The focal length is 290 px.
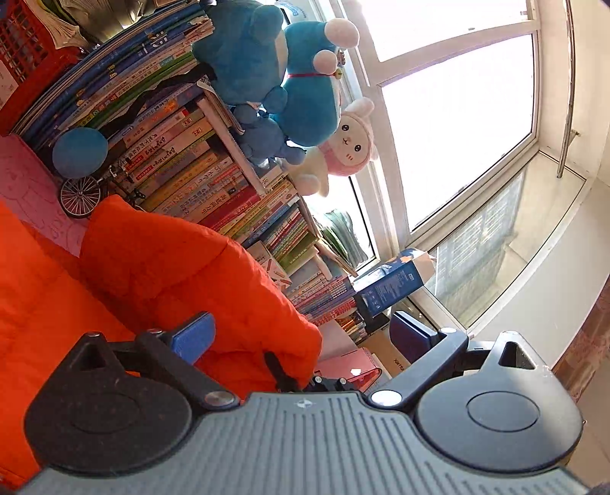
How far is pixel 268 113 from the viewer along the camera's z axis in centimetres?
44.5

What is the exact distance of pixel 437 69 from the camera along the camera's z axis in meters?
0.66

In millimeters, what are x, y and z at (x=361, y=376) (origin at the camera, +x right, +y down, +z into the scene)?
(148, 334, 672)

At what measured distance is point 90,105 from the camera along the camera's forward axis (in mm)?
242

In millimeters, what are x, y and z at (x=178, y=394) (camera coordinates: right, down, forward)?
(-30, 36, 58)

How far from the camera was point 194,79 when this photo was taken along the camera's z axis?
0.30 metres

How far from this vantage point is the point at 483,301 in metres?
2.16

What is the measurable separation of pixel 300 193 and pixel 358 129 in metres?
0.20

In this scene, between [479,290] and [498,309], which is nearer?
[498,309]

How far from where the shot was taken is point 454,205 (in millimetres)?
1088

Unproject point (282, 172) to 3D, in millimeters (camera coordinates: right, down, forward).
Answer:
(-41, -143, 532)

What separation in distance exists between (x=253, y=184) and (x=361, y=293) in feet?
1.76

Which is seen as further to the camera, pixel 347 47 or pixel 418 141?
pixel 418 141

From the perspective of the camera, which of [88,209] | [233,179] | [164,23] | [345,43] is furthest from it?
[233,179]

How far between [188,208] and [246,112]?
18.4cm

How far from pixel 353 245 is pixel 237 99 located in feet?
1.72

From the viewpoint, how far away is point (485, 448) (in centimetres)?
3.7

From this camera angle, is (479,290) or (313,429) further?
(479,290)

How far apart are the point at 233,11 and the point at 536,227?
2.06m

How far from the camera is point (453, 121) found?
2.686 feet

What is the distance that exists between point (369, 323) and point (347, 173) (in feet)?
1.63

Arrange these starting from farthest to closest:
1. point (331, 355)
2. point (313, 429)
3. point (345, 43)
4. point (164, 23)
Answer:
1. point (331, 355)
2. point (345, 43)
3. point (164, 23)
4. point (313, 429)

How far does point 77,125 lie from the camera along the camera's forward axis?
0.814ft
